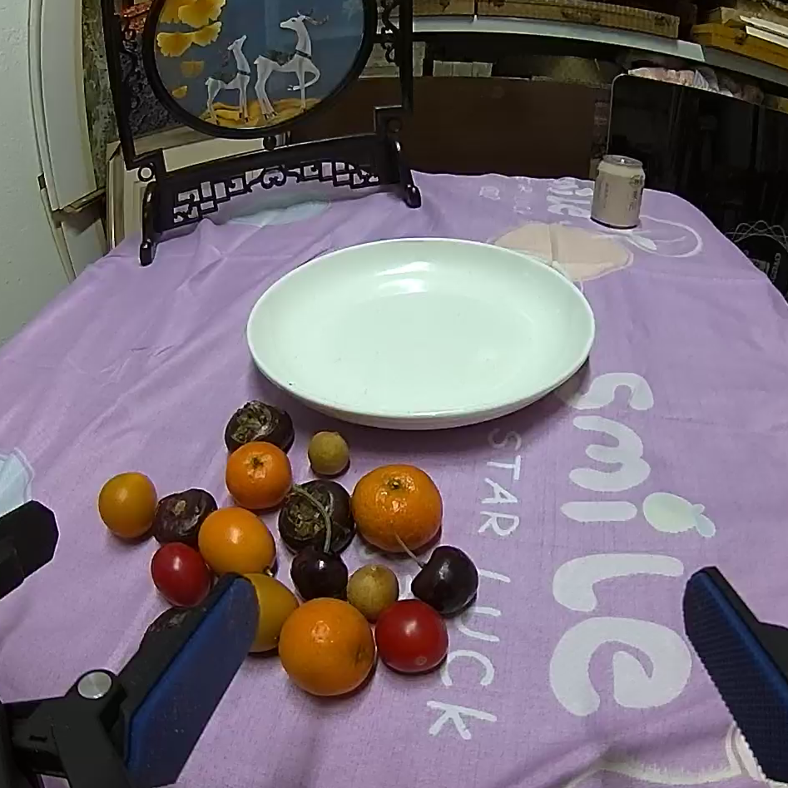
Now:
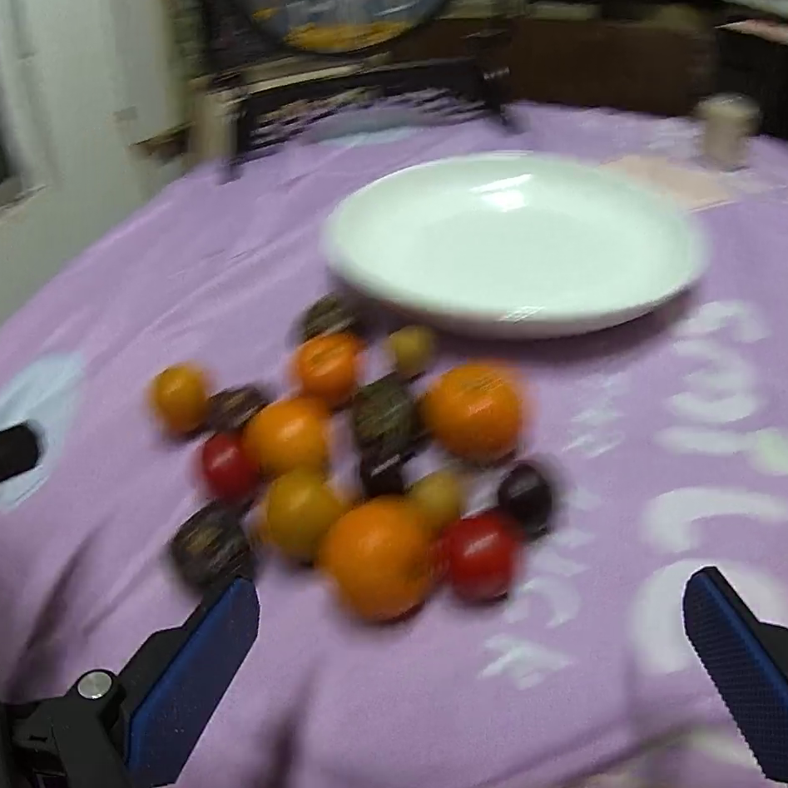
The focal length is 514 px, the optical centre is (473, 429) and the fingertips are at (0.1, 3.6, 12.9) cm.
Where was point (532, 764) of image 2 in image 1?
out of view
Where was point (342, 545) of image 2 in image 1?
[297, 635]
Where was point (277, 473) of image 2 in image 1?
[229, 574]
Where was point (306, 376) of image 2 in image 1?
[241, 483]
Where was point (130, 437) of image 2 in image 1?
[84, 540]
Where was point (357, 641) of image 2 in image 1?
[318, 715]
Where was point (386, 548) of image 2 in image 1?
[335, 635]
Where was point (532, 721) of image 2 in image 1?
[475, 766]
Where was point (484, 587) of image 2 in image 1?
[421, 660]
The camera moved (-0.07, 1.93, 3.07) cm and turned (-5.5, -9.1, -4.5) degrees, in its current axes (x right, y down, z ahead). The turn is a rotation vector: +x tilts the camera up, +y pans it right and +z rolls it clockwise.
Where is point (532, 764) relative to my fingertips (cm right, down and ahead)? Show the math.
In image 1: out of view, so can't triangulate
Depth ≈ 13.2 cm
Right of the camera ≈ 1.8 cm
Down from the camera ≈ 10.3 cm
From the fingertips = (right, down, depth) - fingertips = (1.8, 10.3, 13.2) - (0.1, 3.6, 12.9) = (1.7, 6.7, 0.3) cm
Would closing now pinch that exact spot? no
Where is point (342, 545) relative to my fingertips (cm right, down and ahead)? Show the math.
In image 1: (297, 635)
Lens distortion: too large to triangulate
Depth ≈ 15.5 cm
Right of the camera ≈ -4.1 cm
Down from the camera ≈ 3.7 cm
From the fingertips = (right, down, depth) - fingertips = (-4.1, 3.7, 15.5) - (0.1, 3.6, 12.9) = (-4.2, 0.1, 2.6) cm
Would closing now pinch that exact spot? no
